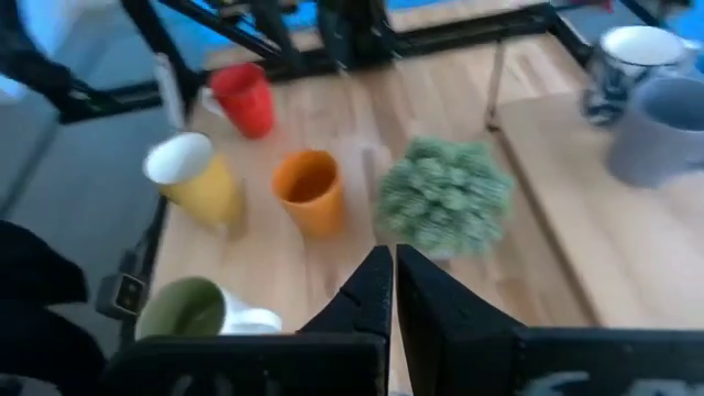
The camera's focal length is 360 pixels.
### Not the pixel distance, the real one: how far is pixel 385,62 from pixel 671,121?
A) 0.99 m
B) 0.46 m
B

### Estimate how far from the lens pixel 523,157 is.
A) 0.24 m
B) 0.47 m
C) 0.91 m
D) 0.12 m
B

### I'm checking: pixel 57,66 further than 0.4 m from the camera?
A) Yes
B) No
A

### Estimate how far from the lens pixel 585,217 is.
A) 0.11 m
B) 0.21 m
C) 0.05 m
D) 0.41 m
D

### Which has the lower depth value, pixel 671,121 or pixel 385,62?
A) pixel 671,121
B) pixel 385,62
A

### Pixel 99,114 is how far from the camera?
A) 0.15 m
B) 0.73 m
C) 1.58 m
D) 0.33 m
B

